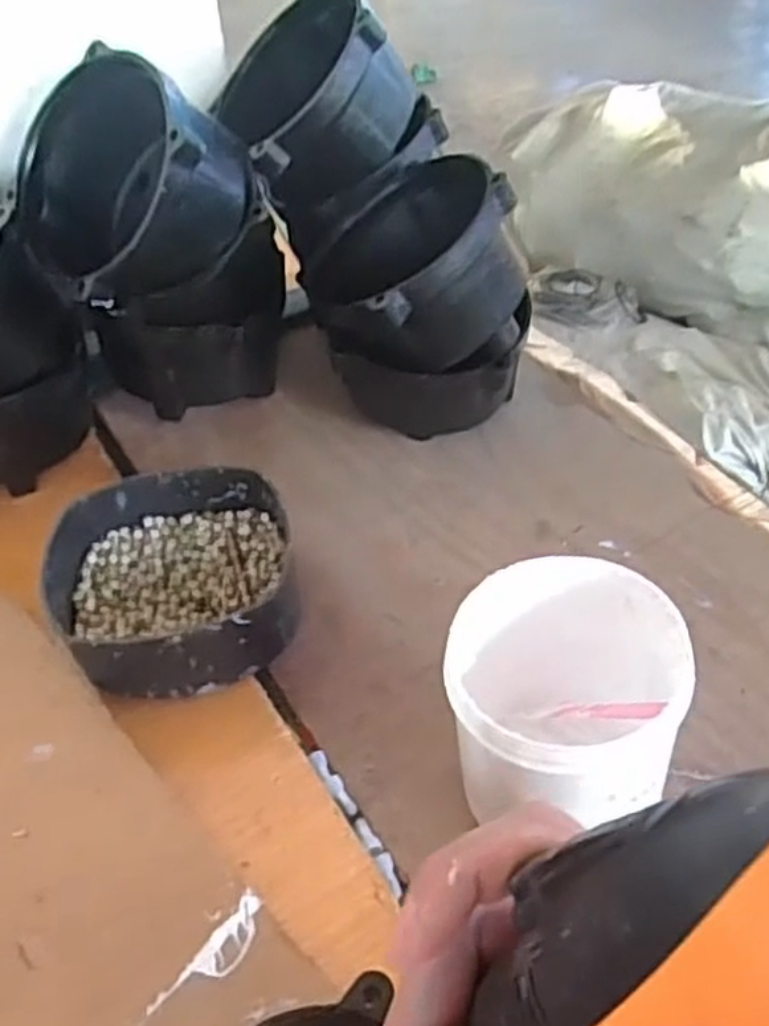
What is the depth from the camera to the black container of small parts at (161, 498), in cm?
47.0
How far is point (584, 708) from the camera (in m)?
0.34
